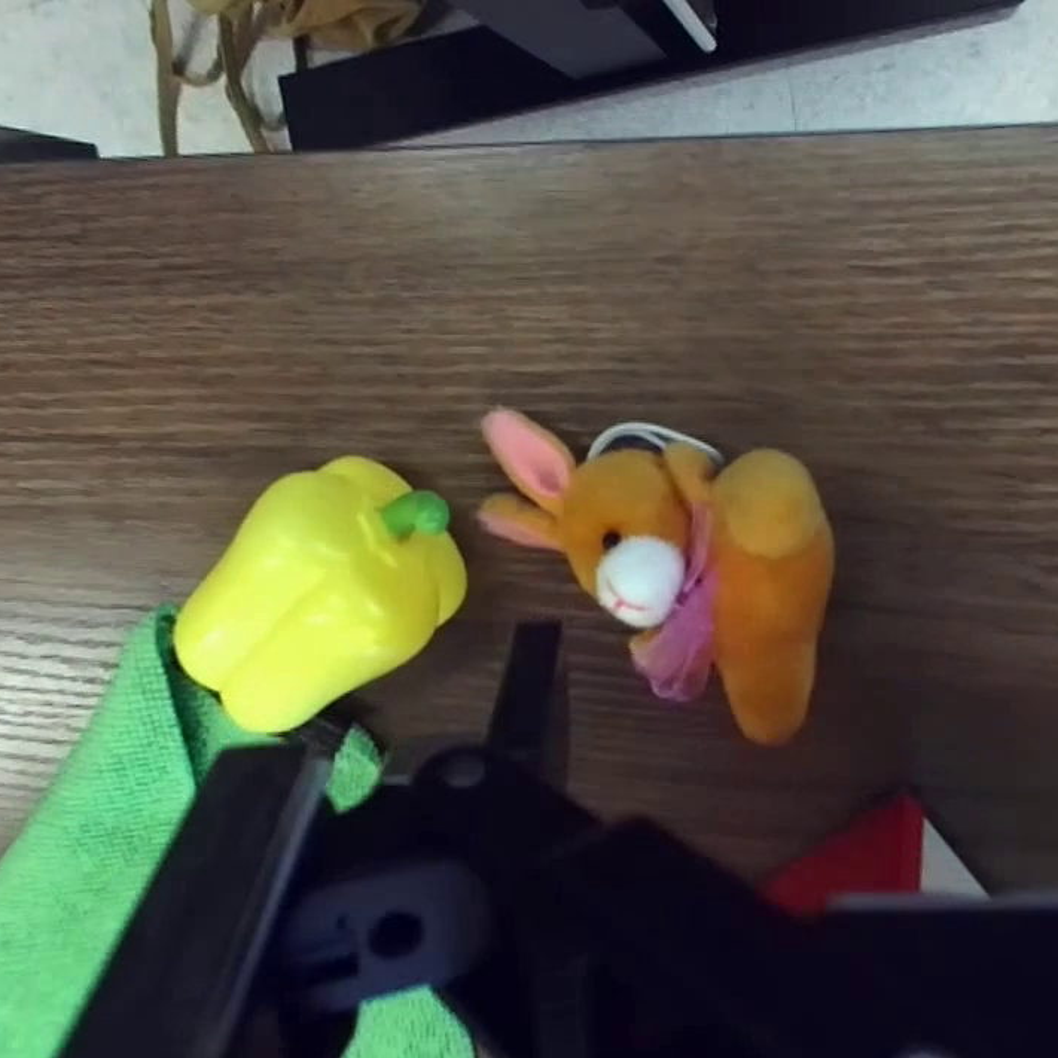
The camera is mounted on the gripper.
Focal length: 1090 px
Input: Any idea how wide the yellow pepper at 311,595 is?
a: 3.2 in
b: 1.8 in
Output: b
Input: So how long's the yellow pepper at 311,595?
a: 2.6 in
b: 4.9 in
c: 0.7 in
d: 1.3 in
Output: a
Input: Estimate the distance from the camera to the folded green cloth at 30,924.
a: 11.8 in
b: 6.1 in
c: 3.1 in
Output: a
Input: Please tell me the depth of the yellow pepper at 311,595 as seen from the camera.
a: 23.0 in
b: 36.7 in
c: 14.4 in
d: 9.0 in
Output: d
